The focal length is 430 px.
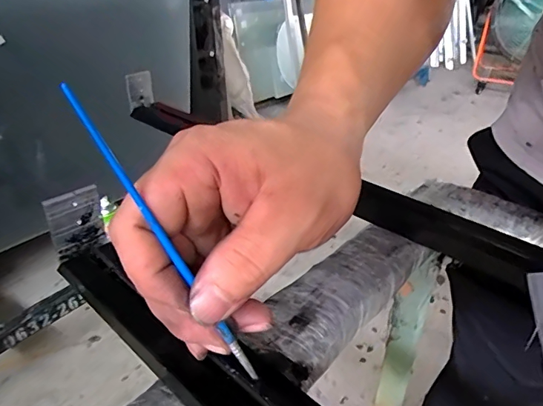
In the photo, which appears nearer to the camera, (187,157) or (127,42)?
(187,157)

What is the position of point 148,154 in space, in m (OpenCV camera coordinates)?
(-0.608, -0.241, 2.137)

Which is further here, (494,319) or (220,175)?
(494,319)

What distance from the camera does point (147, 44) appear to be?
5.607ft

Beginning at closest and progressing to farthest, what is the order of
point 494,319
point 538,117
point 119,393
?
point 538,117, point 494,319, point 119,393

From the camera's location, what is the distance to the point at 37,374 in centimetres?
117.7

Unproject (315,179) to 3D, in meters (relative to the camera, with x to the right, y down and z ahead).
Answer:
(0.019, -0.010, 0.186)

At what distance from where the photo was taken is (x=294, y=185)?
0.593 ft

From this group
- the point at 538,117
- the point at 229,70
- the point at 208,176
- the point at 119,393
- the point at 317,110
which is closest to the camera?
the point at 208,176

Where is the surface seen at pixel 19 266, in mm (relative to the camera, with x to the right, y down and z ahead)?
(-859, 216, 1472)

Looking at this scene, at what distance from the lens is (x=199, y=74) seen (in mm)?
1874

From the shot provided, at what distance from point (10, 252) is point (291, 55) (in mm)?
1957

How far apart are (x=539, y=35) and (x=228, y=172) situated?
0.382 metres

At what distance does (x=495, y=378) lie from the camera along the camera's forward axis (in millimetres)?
489

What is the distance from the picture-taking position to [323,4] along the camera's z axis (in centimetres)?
30.5

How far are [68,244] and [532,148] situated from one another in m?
0.408

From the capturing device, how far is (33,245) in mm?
1512

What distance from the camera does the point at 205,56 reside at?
1901 mm

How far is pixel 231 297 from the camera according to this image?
179 mm

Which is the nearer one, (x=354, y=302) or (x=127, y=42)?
(x=354, y=302)

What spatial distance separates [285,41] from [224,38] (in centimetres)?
68.6

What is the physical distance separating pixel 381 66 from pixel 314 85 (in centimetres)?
5.7

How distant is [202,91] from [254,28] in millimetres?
946
